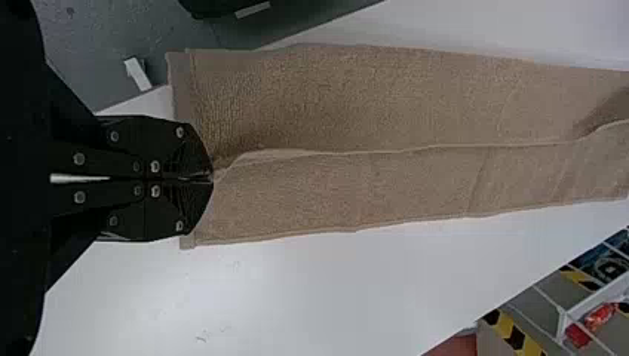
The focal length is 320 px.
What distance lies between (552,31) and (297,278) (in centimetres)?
43.9

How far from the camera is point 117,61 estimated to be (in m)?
0.881

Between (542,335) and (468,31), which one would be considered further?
(542,335)

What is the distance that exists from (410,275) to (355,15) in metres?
0.370

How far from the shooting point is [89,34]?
83.6cm

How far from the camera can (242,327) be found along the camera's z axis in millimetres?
407

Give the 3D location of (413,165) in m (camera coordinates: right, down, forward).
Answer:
(0.112, -0.013, 0.385)

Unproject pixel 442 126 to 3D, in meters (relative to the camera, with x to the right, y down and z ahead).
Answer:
(0.143, -0.058, 0.372)

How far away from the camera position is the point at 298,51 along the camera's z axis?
0.928 ft

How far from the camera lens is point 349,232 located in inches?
15.75

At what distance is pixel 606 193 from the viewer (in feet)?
1.895

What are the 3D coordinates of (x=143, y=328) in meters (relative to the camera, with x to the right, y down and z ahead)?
(-0.195, 0.169, 0.354)

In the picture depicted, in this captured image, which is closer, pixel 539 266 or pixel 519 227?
pixel 519 227

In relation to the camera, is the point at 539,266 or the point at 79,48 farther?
the point at 79,48

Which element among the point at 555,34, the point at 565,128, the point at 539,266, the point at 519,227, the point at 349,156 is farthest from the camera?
the point at 539,266

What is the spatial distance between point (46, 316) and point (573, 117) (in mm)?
672

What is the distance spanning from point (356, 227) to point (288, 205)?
98 mm

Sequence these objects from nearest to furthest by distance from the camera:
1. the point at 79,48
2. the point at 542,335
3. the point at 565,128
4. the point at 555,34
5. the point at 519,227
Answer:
the point at 555,34 < the point at 565,128 < the point at 519,227 < the point at 79,48 < the point at 542,335

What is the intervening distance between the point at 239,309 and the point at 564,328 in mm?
2096

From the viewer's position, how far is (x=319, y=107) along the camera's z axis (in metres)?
0.308

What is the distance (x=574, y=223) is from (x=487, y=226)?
9.63 inches

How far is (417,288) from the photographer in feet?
1.674

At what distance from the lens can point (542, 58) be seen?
404 millimetres
